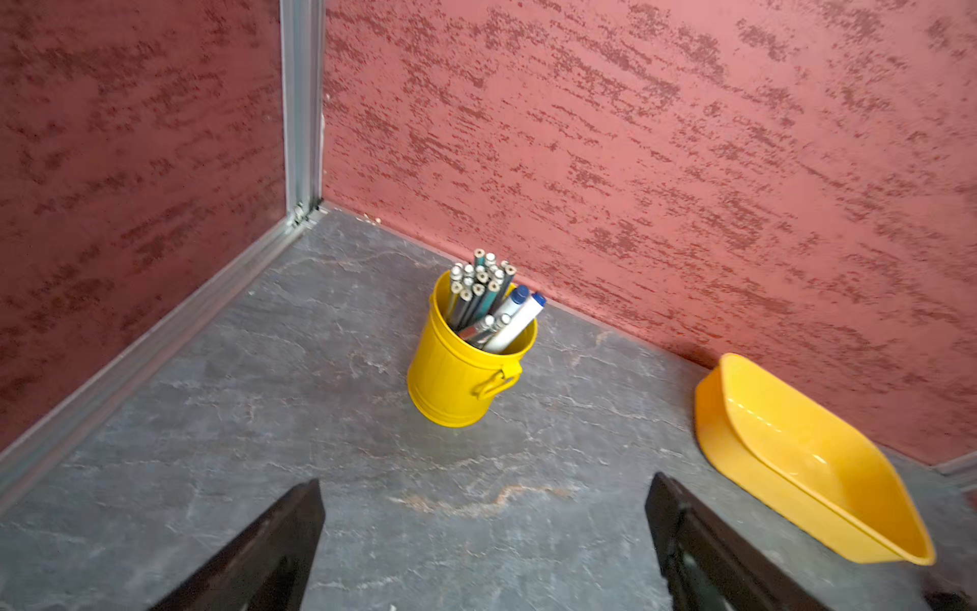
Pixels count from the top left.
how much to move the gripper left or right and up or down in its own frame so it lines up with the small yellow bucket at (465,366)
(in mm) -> In the gripper frame, pointing the fingers straight at the small yellow bucket at (465,366) calls for a shift of 15 millimetres to the left and 77 millimetres down.
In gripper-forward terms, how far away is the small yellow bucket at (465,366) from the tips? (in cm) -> Roughly 16.1 centimetres.
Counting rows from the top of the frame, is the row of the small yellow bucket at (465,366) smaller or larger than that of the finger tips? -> The row number is smaller for the small yellow bucket at (465,366).
